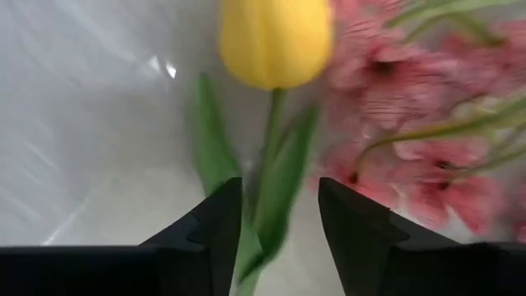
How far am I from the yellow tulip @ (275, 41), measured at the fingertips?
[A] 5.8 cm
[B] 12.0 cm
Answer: [A] 5.8 cm
